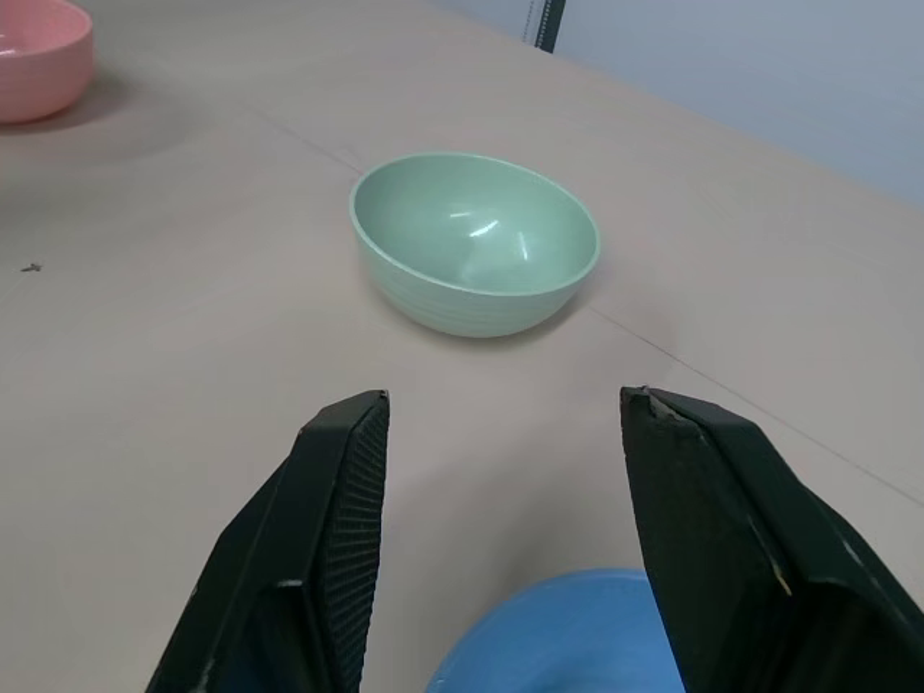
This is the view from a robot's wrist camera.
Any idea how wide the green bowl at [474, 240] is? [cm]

12.5 cm.

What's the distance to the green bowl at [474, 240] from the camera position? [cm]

34.4 cm.

